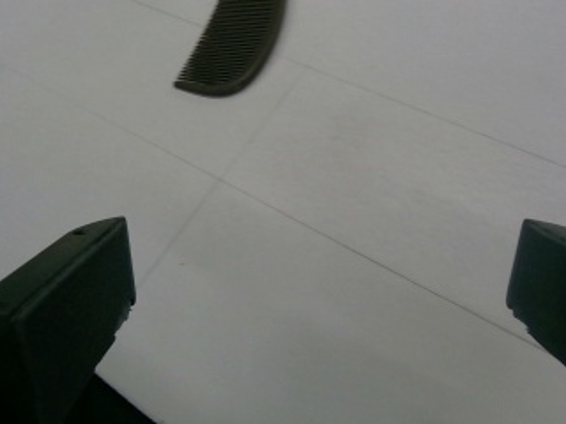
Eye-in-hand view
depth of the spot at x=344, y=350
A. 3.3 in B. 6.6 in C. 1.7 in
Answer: B.
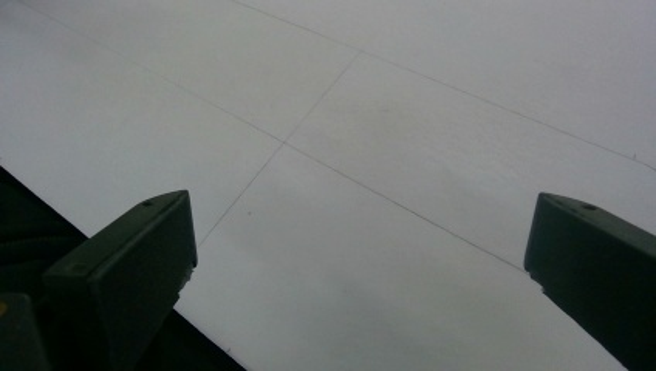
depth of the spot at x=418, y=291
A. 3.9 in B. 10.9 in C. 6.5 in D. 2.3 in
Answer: C.
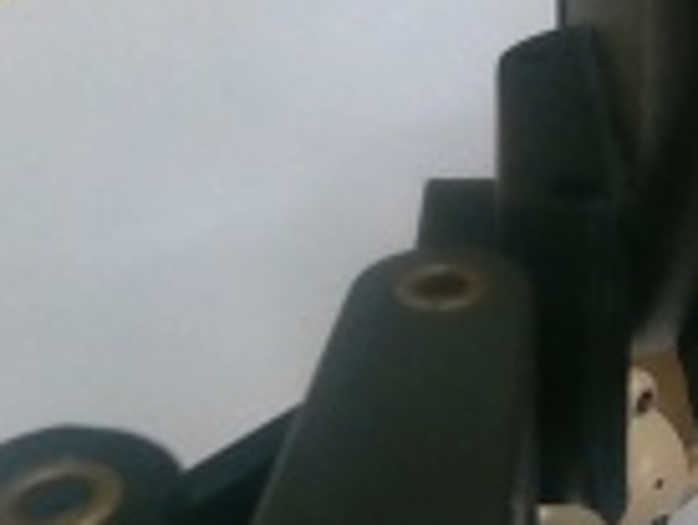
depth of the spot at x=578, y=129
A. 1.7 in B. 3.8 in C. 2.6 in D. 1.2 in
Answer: B.
